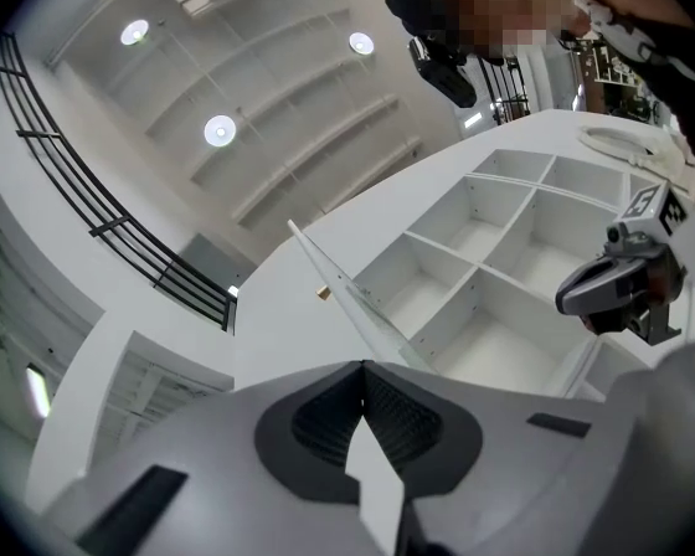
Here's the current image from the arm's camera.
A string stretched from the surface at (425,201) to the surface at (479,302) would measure 851 millimeters.
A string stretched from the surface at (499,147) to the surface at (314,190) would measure 3891 millimeters.
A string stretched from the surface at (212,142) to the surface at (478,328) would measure 3945 millimeters.
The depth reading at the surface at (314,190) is 4198 millimeters.
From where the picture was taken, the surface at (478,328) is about 543 millimeters away.
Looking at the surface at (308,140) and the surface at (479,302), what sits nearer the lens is the surface at (479,302).
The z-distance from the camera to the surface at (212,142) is 2268 millimeters.
